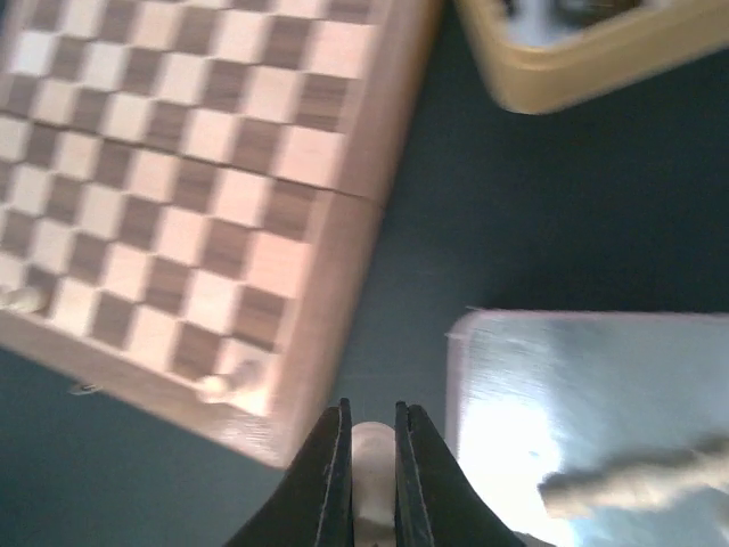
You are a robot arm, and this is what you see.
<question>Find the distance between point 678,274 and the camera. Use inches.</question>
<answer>I'd say 8.0 in.</answer>
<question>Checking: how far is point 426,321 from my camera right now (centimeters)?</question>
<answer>The depth is 23.3 cm.</answer>
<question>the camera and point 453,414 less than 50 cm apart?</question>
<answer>yes</answer>
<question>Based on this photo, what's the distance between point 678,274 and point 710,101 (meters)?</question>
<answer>Around 0.082 m, point to point.</answer>
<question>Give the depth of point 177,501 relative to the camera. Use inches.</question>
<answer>Its depth is about 10.5 in.</answer>
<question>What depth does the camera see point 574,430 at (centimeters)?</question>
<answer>That's 20.8 cm.</answer>
